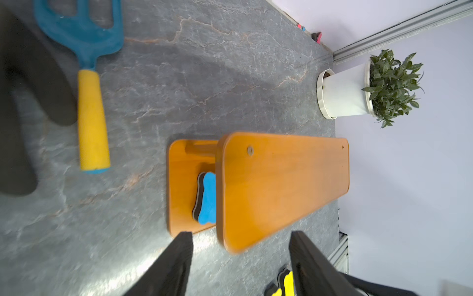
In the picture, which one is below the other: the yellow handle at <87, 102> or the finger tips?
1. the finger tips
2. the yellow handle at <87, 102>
1. the finger tips

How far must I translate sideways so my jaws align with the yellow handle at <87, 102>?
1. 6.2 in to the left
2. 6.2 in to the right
1. 6.2 in to the left

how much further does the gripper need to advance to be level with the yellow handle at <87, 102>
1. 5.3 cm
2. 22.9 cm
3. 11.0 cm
3. 11.0 cm

